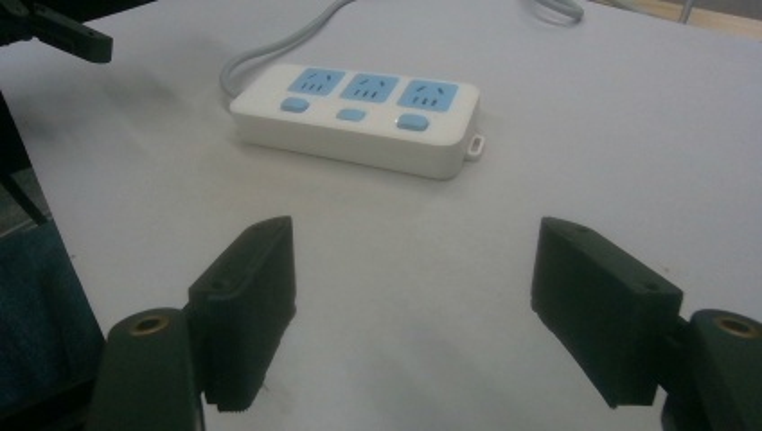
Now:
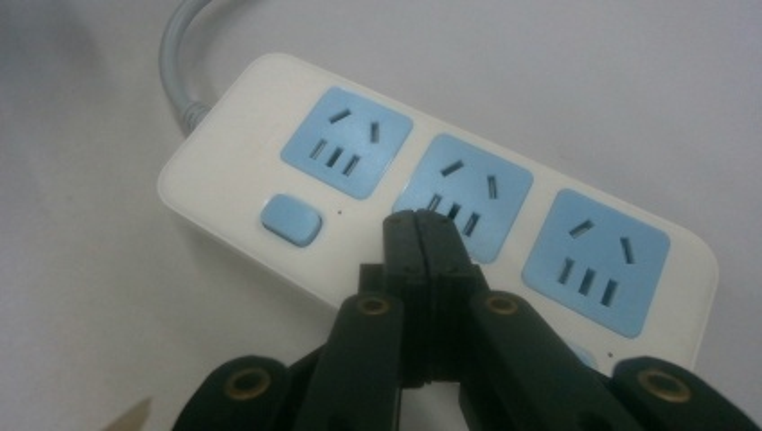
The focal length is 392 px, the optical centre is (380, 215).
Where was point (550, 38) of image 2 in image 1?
[414, 58]
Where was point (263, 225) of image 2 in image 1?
[281, 109]
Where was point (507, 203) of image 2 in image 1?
[388, 87]
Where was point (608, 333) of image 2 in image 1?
[434, 112]
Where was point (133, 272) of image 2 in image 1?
[211, 163]
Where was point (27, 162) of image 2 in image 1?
[146, 136]
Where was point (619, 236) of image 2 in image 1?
[437, 88]
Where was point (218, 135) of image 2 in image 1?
[256, 89]
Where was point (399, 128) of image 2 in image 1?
[340, 75]
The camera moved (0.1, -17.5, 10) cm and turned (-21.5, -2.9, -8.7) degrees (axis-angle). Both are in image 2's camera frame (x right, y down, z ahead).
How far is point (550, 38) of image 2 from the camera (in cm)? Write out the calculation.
In image 1: (414, 58)
Lens distortion: small
Corrected for the turn = (414, 58) rotated by (21.5, 2.9, 8.7) degrees = (490, -145)
Disparity in y = -145 - 38 = -183 px
Pixels from centre = -145 - 215 = -360 px
Depth = (focal length · move down - pixels from centre · move ahead) / disparity = (392 · (-17.5) - (-360) · 10) / (-183) = (-6860 - (-3600)) / (-183) = -3260 / (-183) = 17.8 cm
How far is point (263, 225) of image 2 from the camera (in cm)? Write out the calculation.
In image 1: (281, 109)
Lens distortion: small
Corrected for the turn = (281, 109) rotated by (21.5, 2.9, 8.7) degrees = (317, -90)
Disparity in y = -90 - 225 = -315 px
Pixels from centre = -90 - 215 = -305 px
Depth = (focal length · move down - pixels from centre · move ahead) / disparity = (392 · (-17.5) - (-305) · 10) / (-315) = (-6860 - (-3050)) / (-315) = -3810 / (-315) = 12.1 cm
